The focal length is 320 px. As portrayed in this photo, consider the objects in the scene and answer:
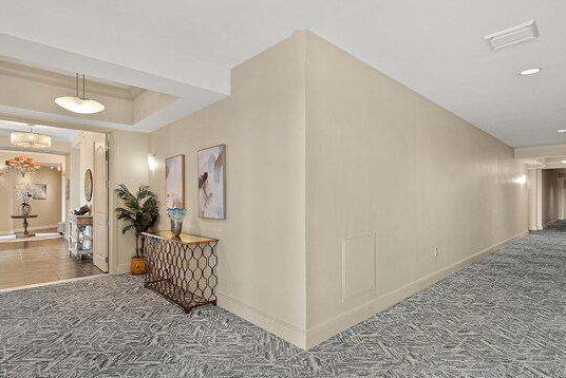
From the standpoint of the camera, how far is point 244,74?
11.9ft

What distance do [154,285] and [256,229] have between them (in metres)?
2.36

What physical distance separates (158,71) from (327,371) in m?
3.20

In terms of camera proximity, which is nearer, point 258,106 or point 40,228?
point 258,106

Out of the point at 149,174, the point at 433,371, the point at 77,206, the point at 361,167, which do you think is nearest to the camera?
the point at 433,371

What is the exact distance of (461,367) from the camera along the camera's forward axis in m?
2.56

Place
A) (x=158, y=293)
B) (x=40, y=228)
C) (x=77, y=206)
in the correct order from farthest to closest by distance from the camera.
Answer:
(x=40, y=228)
(x=77, y=206)
(x=158, y=293)

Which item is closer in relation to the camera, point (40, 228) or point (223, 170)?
point (223, 170)

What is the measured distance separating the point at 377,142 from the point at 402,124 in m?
0.76

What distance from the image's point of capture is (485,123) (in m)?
6.70

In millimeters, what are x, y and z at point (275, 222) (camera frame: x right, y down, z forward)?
(-86, 336, 3188)

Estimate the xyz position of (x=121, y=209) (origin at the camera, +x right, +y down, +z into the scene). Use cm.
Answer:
(-278, 36, 536)

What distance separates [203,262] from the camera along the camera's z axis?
418 centimetres

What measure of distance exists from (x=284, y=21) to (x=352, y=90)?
1.05 metres

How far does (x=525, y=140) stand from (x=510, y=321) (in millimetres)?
7184

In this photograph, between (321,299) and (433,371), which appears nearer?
(433,371)

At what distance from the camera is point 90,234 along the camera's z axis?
6796mm

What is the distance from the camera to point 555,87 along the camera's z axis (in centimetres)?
467

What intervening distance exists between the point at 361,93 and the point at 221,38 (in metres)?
1.60

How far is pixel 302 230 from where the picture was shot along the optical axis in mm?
2907

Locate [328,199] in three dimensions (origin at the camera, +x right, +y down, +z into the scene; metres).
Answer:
(0.44, 0.10, 3.16)

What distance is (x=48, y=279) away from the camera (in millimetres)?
5142

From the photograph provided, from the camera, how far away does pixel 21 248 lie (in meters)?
8.24
